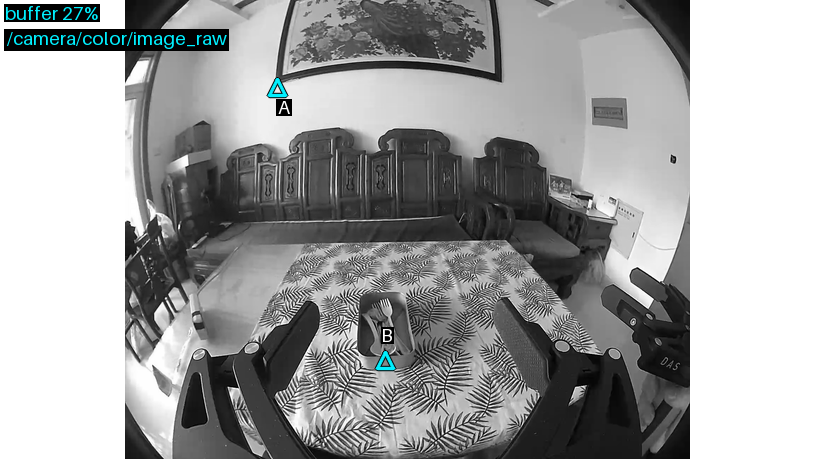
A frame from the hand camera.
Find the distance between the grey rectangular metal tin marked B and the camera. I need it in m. 0.394
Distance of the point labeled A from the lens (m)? 1.191
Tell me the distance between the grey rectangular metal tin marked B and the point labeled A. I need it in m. 1.962
